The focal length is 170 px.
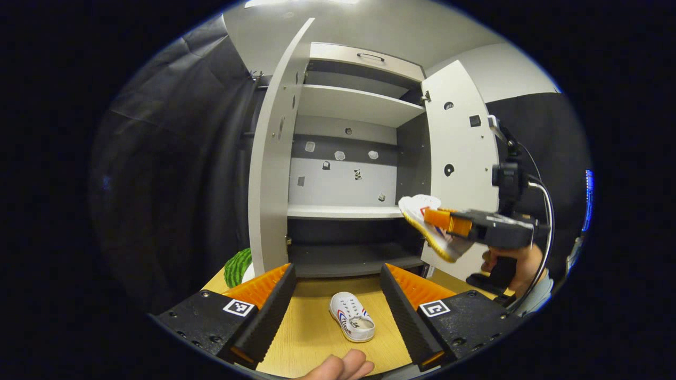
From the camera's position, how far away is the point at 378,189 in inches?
29.31

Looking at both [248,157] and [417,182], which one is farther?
[248,157]

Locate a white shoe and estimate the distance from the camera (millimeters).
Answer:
(352,317), 291 millimeters

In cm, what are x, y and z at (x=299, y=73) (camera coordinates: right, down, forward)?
(-9.3, -32.0, 30.9)

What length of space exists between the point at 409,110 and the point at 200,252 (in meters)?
1.11

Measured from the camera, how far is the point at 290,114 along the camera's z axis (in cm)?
32.2

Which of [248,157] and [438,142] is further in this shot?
[248,157]

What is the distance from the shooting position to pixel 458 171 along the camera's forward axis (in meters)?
0.38

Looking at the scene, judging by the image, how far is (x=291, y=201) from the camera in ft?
2.17

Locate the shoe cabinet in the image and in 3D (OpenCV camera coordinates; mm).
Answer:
[344,174], at (28, -72, 706)

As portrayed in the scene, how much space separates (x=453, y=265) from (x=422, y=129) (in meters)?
0.54

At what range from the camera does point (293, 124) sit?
1.260 ft

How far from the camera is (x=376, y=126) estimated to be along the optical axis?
73.3 centimetres

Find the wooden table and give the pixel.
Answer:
(312, 329)

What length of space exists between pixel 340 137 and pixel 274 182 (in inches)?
20.67

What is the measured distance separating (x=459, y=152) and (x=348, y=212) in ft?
1.22

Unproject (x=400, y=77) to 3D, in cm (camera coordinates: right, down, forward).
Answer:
(25.3, -52.7, 51.7)

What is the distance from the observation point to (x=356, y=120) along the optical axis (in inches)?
27.80

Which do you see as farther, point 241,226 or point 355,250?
point 241,226

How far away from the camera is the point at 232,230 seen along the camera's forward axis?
2.722 feet
